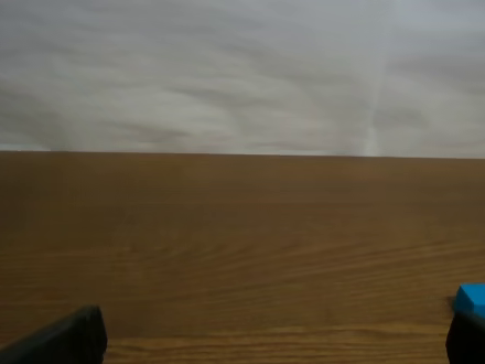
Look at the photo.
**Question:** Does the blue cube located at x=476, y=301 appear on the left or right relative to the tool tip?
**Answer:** right

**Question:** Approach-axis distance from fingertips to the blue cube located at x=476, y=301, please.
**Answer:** 7.3 in

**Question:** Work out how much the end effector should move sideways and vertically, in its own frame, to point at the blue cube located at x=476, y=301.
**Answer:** 6.8 in right, 5.9 in down

